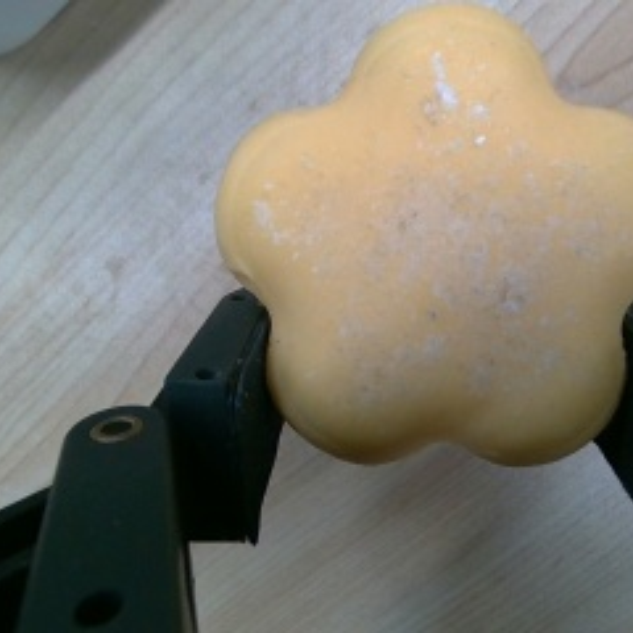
How wide do my fingers need to spread to hold the orange flower-shaped soap? Round it. -> approximately 6 cm
